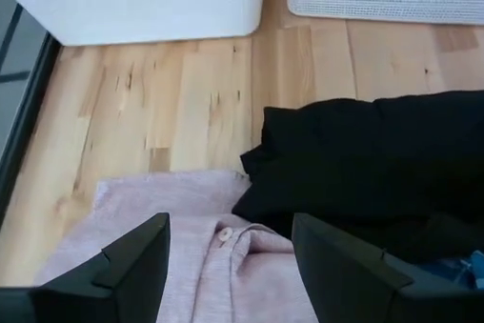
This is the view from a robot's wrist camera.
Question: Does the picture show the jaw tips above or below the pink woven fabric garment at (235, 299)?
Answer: above

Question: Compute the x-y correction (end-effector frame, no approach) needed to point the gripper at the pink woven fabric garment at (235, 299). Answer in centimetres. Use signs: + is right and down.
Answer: 1.1, 10.7

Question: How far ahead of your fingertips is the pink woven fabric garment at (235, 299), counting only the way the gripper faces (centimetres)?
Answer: 8.3

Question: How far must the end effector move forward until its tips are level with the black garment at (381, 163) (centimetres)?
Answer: 13.7

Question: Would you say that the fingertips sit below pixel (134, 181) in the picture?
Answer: yes

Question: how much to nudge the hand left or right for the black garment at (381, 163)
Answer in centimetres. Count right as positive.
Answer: 13.0

